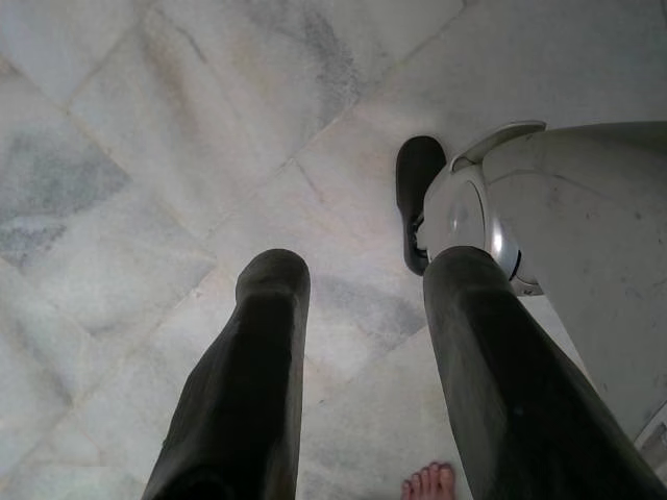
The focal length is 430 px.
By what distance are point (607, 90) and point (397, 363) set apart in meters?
0.472

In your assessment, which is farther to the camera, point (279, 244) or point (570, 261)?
point (279, 244)

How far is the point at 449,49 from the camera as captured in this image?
1.819ft

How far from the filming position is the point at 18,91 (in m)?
0.586

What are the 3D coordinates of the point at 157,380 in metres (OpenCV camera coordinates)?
(-0.285, 0.211, 0.671)

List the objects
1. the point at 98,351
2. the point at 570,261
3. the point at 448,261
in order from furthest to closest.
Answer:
the point at 98,351 > the point at 570,261 > the point at 448,261

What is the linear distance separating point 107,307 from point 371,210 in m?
0.430

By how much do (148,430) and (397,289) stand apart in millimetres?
470

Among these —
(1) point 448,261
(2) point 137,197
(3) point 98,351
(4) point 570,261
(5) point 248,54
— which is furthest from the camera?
(3) point 98,351

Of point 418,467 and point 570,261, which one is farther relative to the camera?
point 418,467

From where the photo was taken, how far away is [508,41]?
55.1 centimetres

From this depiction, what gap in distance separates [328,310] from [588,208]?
1.687 feet

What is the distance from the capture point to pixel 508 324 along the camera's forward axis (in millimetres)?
71

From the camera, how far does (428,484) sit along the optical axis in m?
0.672

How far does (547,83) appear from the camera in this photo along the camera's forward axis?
554 mm

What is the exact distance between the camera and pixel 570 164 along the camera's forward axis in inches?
5.83

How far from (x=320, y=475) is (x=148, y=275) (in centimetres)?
42.0

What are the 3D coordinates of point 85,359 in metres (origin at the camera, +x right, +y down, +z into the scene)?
(-0.400, 0.178, 0.671)

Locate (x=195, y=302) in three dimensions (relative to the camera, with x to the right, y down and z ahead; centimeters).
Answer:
(-21.3, 8.2, 63.9)

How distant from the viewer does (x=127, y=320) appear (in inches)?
25.67

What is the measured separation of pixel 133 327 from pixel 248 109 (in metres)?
0.376

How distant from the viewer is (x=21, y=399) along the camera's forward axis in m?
0.692

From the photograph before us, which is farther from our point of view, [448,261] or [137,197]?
[137,197]
